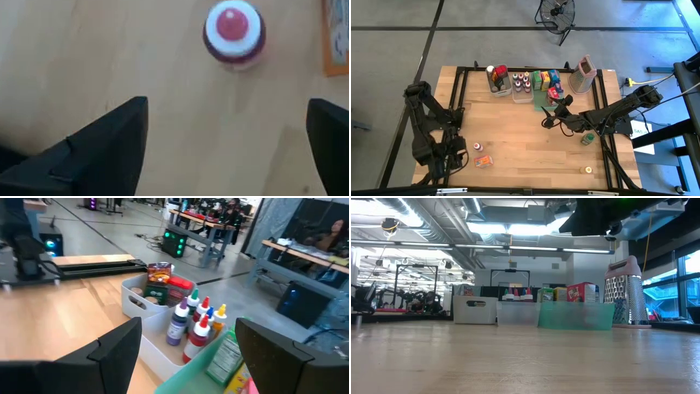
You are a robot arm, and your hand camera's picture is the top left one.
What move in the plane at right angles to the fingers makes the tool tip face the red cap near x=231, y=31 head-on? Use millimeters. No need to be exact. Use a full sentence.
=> To aim the arm at the red cap near x=231, y=31, jog it 8 mm right and 7 mm up.
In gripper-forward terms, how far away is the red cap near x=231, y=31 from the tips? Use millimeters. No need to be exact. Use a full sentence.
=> The remaining forward travel before the fingers are even with the red cap near x=231, y=31 is 66 mm.
